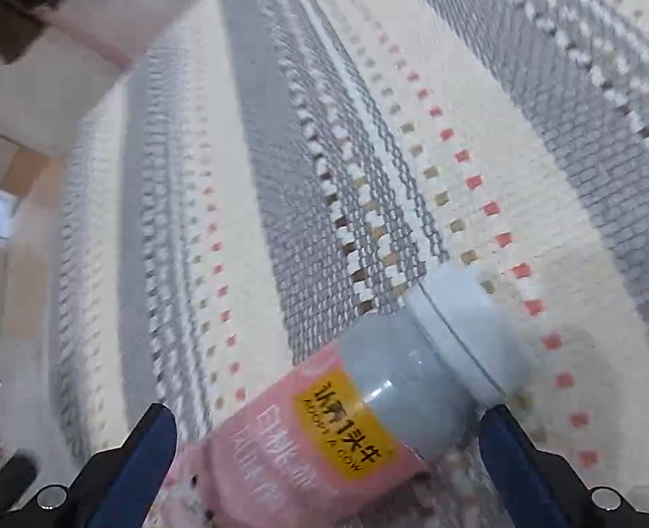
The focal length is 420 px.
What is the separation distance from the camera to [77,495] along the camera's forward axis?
0.069 meters

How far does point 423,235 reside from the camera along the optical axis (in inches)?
6.41

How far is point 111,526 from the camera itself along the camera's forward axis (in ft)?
0.224

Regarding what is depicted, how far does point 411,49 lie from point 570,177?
10.9 centimetres

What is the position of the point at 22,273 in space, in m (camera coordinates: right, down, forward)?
(-1.376, 0.011, 1.573)

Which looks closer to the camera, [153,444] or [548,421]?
[153,444]

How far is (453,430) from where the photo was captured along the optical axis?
0.370 feet

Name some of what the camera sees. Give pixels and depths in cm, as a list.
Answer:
- pink-labelled bottle [326, 453]: 11.5 cm

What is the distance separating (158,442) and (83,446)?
22.0 centimetres

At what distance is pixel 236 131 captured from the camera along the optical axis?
0.250 meters

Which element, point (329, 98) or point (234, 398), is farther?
point (329, 98)

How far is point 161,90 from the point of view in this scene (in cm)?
33.3

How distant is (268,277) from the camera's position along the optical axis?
0.198 m

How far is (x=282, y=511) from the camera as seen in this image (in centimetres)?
11.8

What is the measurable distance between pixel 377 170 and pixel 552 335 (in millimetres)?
102

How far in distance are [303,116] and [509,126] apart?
0.363 ft

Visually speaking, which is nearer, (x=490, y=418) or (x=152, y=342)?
(x=490, y=418)

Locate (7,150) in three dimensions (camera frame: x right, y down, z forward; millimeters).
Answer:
(-2454, -947, 2516)
